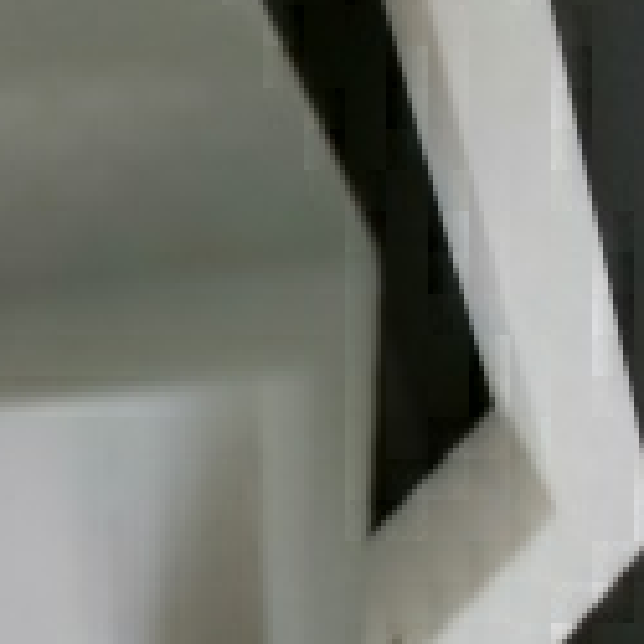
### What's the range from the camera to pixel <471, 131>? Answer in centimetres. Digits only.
16.0

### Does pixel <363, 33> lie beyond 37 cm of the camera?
No.

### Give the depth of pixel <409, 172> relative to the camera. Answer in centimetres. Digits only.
18.8

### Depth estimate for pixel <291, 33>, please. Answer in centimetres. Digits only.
17.2

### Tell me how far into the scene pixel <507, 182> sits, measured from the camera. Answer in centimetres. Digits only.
16.5

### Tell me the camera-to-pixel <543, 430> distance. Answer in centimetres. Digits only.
18.2

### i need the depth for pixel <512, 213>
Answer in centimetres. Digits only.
16.7

